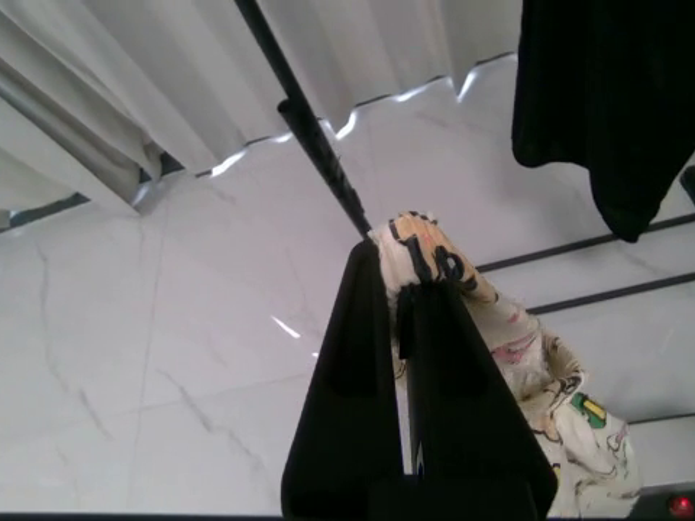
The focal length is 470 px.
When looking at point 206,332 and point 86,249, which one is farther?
point 86,249

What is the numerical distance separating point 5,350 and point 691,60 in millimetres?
2003

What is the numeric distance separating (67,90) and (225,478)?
3.873 feet

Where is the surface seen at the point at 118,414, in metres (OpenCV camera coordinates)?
(-0.665, 0.447, 1.354)

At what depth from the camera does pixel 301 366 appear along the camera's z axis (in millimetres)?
1244

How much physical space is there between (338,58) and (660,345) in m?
1.120

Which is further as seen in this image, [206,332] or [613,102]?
[206,332]

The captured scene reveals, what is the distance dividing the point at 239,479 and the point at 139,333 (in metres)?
0.591

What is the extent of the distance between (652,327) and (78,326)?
5.452 feet

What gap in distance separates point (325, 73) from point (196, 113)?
429 mm

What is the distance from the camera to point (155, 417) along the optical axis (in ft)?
4.295

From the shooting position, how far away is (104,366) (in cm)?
145.5

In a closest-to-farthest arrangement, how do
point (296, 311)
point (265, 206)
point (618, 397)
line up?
point (618, 397)
point (296, 311)
point (265, 206)

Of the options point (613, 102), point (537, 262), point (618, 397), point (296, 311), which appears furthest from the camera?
point (296, 311)

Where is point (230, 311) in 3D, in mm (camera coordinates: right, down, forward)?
(-347, 154, 1401)

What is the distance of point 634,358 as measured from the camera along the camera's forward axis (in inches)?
39.22

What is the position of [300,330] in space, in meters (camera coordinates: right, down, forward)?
(-0.129, 0.194, 1.296)

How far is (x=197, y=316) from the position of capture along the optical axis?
1433mm

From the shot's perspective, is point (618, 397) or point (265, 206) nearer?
point (618, 397)

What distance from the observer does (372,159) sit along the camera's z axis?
1.489 metres

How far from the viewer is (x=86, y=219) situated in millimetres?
1822

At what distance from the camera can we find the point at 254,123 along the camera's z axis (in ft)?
5.116

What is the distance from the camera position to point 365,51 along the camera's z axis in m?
1.383
